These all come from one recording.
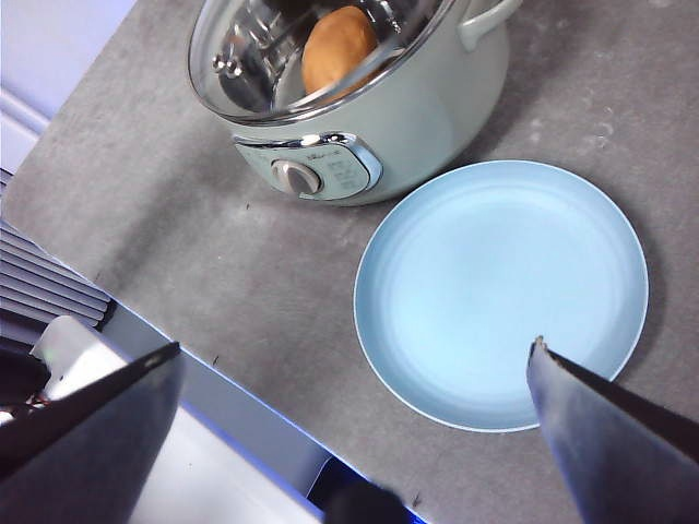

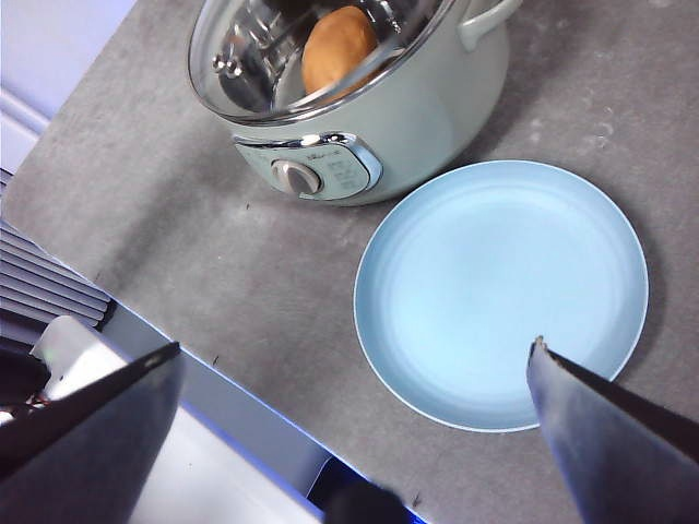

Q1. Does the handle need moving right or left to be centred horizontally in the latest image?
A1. left

